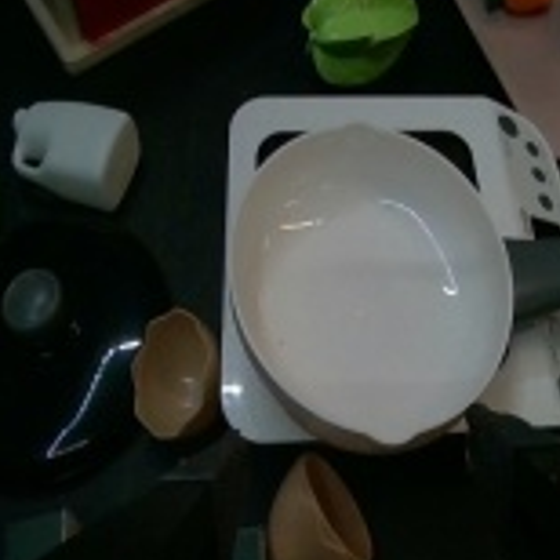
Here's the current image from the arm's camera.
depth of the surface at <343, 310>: 290 millimetres
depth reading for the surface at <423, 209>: 307 millimetres
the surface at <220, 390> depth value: 297 millimetres
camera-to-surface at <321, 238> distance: 309 millimetres
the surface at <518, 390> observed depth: 283 millimetres
